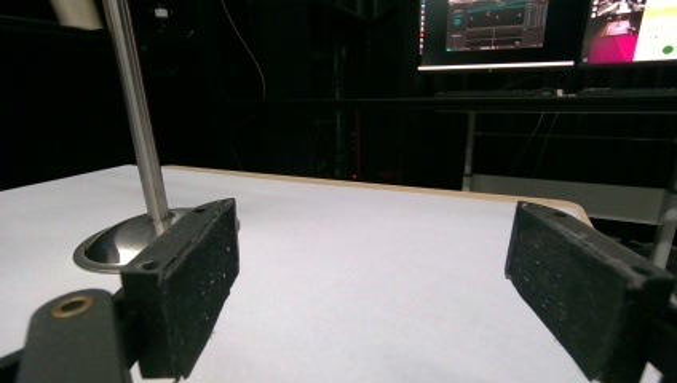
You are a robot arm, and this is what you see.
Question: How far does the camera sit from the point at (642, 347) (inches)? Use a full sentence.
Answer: The point at (642, 347) lies at roughly 2.6 in from the camera.

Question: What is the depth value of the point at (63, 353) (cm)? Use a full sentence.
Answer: The range from the camera to the point at (63, 353) is 4.8 cm.

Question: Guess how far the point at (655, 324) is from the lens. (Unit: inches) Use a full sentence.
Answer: The point at (655, 324) sits 2.4 in from the camera.

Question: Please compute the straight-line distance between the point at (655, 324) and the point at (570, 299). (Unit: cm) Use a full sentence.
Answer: Between the point at (655, 324) and the point at (570, 299), the distance is 1.5 cm.

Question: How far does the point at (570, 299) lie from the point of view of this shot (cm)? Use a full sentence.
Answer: The depth of the point at (570, 299) is 7.6 cm.

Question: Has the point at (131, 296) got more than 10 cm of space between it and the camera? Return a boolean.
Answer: False

